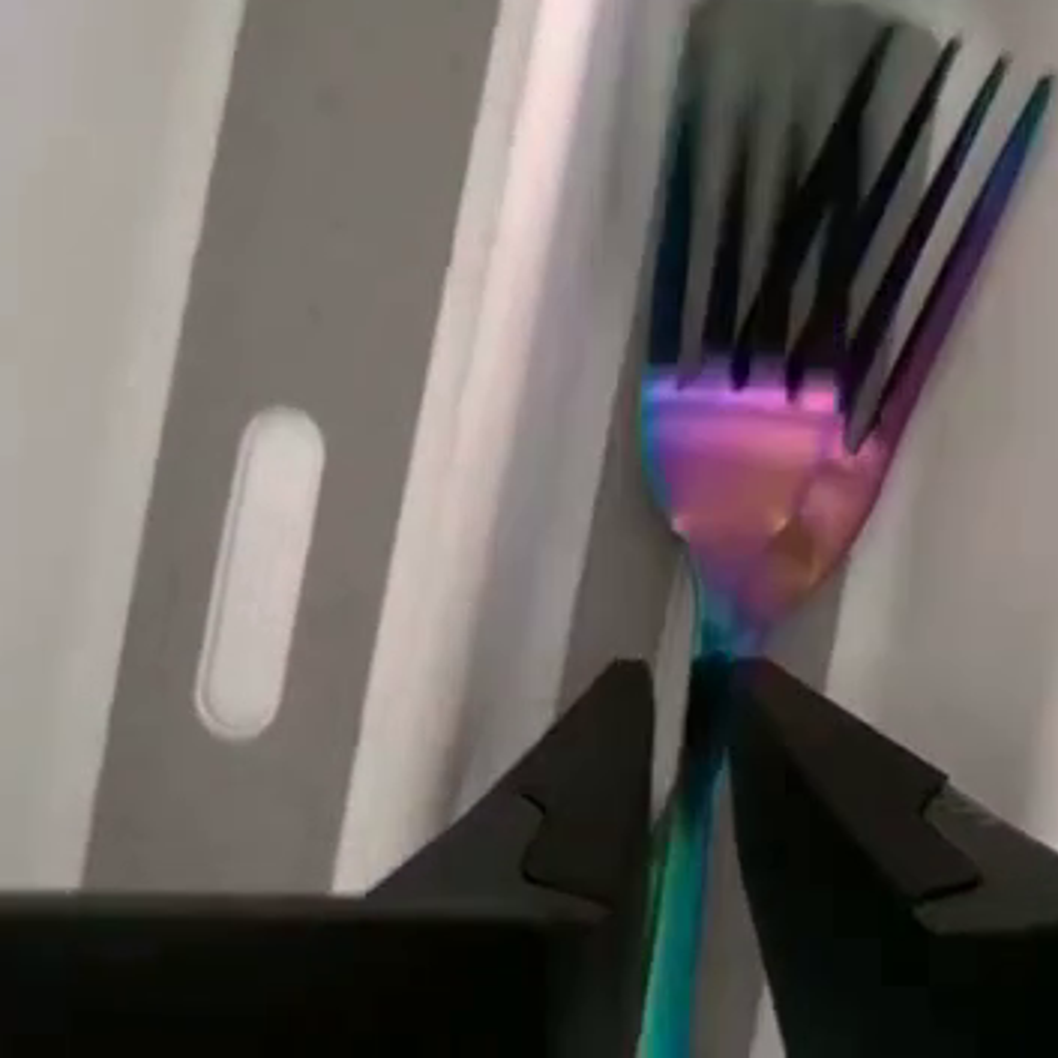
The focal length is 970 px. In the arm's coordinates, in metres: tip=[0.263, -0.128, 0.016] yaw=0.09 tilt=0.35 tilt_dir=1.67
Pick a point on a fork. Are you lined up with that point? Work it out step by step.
Fork: at (819, 373)
Spot straight below the gripper: (679, 663)
Error right in the image ≈ 0.013 m
Error up in the image ≈ 0.034 m
Image right, in the arm's axes = (cos(yaw), sin(yaw)) = (cos(0.09), sin(0.09)) = (0.996, 0.090)
Image up, in the arm's axes = (-sin(yaw), cos(yaw)) = (-0.090, 0.996)
Move = error right · image right + error up · image up = 0.013 · (0.996, 0.090) + 0.034 · (-0.090, 0.996) = (0.010, 0.035) m
Target = tip + move = (0.263, -0.128) + (0.010, 0.035) = (0.273, -0.093) m
Length of the move = √(0.010² + 0.035²) = 0.036 m
Lined up (within 0.02 m)? 0.036 ≥ 0.02, so no
